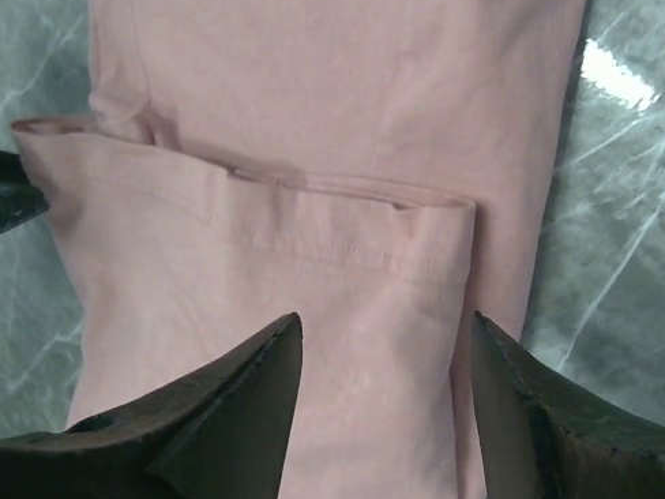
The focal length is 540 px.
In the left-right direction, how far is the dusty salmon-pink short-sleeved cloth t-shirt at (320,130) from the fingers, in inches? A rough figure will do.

left by 1 in

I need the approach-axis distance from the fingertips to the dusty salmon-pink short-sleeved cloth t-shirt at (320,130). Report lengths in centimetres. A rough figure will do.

9 cm

